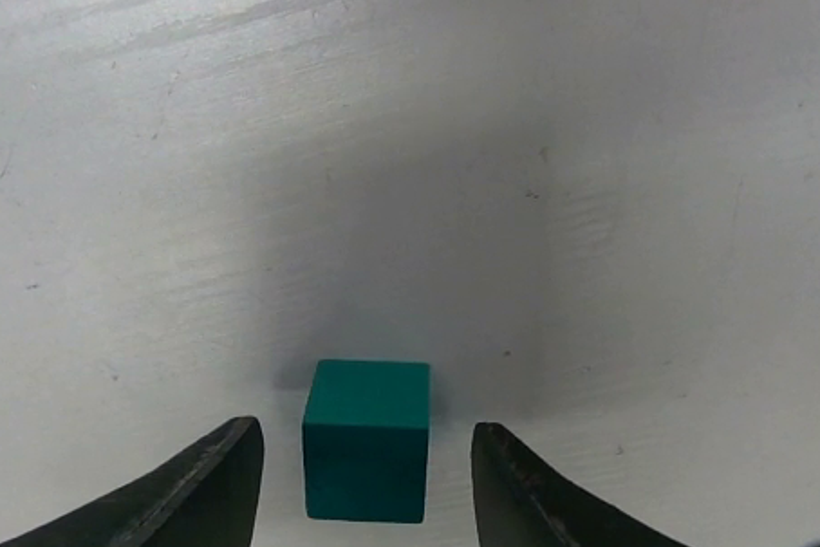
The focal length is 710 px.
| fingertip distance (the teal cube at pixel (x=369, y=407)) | 0.3 inches |
